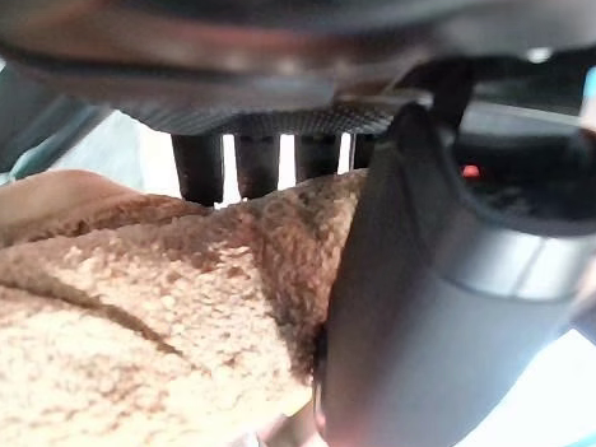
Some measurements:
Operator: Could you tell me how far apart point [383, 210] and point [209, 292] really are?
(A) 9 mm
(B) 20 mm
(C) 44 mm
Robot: C
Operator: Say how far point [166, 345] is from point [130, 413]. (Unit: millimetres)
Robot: 15 mm
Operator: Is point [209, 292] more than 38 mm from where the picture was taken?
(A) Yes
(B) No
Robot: A
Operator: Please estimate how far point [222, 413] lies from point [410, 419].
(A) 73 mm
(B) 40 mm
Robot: B
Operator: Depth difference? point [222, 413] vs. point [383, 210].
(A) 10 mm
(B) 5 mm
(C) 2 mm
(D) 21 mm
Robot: D
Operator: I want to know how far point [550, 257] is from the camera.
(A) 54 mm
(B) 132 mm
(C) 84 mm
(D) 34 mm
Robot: A
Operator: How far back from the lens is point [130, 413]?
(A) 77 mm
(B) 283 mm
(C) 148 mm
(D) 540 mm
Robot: A
